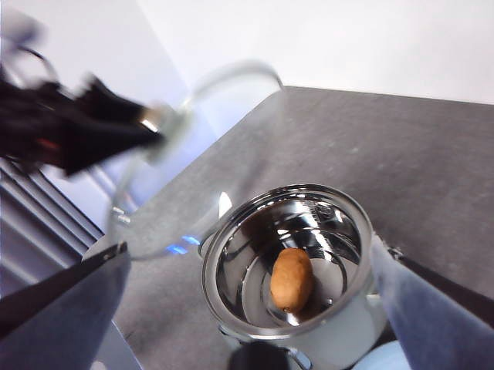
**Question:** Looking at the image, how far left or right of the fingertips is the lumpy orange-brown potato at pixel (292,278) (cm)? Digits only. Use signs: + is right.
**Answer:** +5.3

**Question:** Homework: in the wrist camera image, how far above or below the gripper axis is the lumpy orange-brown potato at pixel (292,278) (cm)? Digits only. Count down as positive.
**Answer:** +20.8

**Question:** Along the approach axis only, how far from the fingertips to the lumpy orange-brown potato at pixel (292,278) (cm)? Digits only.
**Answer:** 26.3

